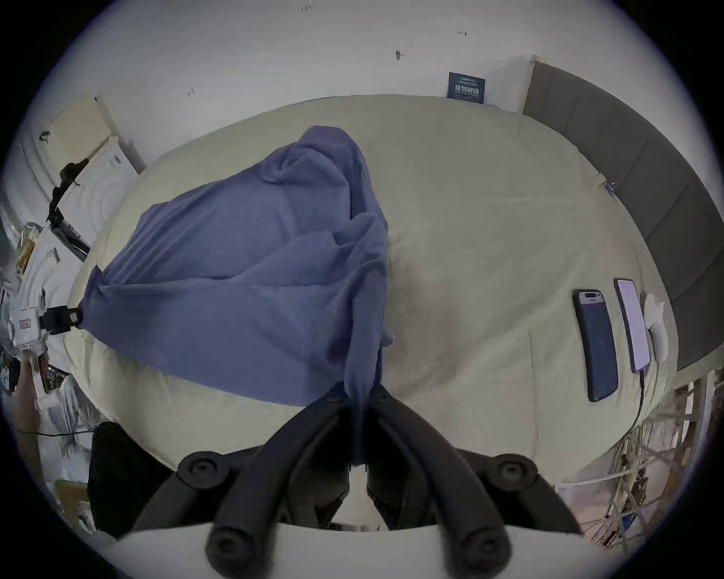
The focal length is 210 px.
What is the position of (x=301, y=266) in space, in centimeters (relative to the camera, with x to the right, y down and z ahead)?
(-6.2, -2.4, 21.4)

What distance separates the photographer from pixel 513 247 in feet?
0.75

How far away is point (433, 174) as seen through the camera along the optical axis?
29.7cm

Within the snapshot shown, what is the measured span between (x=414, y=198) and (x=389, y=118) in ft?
1.19

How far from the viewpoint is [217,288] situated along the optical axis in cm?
21.9

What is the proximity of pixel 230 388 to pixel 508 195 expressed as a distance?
45.6 centimetres

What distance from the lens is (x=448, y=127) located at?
1.315ft

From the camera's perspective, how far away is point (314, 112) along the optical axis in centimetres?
53.6

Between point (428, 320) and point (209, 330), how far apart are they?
235 mm

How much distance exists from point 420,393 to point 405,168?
32.0cm

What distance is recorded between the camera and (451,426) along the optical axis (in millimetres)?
154

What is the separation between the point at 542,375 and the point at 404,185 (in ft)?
0.99

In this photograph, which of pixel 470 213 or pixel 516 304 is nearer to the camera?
pixel 516 304

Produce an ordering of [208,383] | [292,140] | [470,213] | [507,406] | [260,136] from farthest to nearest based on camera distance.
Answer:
[260,136] > [292,140] > [470,213] > [208,383] > [507,406]

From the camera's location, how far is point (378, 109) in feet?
1.63

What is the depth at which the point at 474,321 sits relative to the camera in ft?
0.64

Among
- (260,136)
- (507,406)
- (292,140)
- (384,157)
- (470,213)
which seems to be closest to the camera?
(507,406)

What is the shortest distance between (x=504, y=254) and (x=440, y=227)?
8.7cm

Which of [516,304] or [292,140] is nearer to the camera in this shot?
[516,304]

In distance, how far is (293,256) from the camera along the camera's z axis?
21.6 centimetres

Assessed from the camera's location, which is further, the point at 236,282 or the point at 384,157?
the point at 384,157

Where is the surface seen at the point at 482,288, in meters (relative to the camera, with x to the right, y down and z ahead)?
(0.130, -0.001, 0.208)

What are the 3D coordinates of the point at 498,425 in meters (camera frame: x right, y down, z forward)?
(0.127, 0.127, 0.147)
